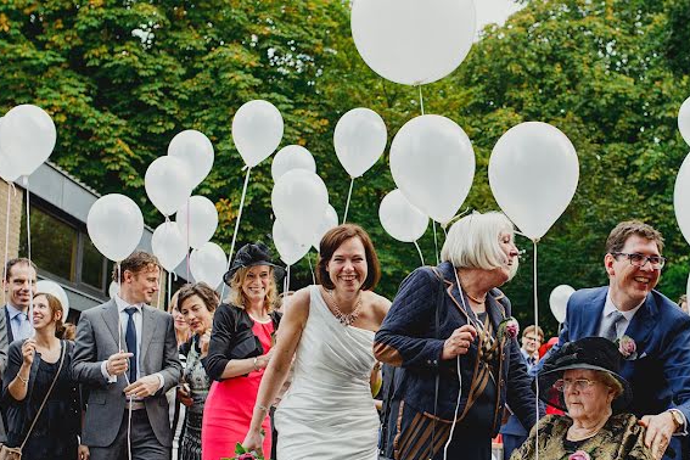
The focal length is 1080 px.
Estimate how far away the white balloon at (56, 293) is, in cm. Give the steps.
Opposite edges: (36, 282), (68, 314)
Actual size ~ 33.1 cm
Apparent size = sqrt((68 - 36)**2 + (314 - 282)**2) = 45 px
Depth = focal length * actual size / apparent size = 1080 * 33.1 / 45 = 794.4 cm
